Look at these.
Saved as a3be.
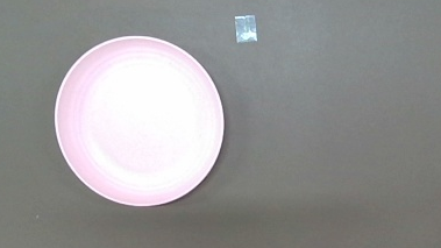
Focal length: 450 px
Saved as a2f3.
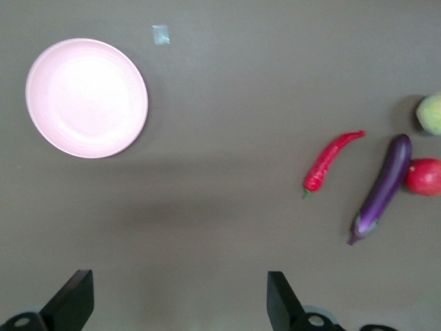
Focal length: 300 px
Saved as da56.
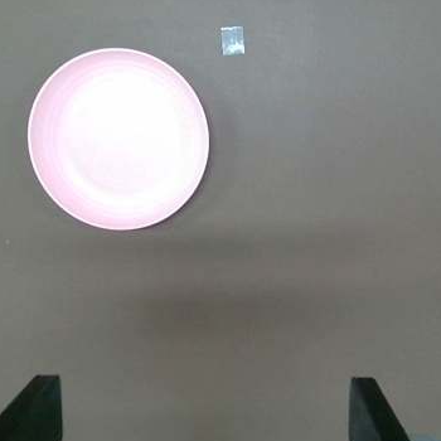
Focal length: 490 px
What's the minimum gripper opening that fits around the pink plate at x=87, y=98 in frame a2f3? 0.203 m.
